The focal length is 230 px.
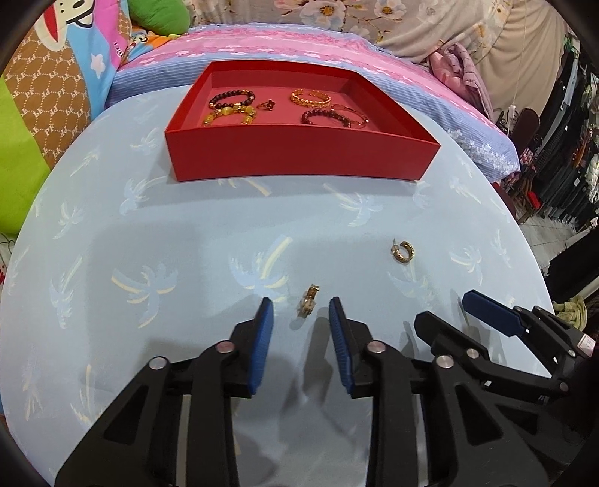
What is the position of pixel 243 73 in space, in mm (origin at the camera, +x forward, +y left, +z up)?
(280, 88, 264)

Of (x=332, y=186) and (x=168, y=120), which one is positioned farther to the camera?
(x=168, y=120)

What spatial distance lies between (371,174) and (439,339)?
0.508ft

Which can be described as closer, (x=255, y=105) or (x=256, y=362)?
(x=256, y=362)

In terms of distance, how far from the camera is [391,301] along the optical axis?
0.463ft

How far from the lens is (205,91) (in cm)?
24.3

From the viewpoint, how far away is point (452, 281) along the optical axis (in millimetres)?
158

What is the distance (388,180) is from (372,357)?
18.3 centimetres

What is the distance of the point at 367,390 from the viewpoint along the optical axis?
0.065 metres

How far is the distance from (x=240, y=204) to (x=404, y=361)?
0.475 feet

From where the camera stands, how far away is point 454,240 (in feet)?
0.602

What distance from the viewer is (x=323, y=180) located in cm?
19.2

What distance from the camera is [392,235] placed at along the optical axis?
172 millimetres

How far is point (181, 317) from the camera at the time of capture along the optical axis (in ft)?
0.377

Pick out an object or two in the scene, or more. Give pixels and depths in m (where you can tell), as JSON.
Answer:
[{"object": "small dark flower ring", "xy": [267, 105]}, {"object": "gold chain bracelet", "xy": [311, 97]}, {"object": "small gold earring", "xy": [308, 305], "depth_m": 0.124}, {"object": "yellow bead bracelet", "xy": [230, 116]}, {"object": "shallow red box", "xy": [300, 157], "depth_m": 0.173}, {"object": "thin bangle", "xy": [350, 114]}]

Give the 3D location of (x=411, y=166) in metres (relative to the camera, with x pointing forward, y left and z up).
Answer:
(0.199, -0.110, 0.075)

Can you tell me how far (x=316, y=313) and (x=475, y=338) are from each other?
0.134 meters

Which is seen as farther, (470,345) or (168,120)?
(168,120)
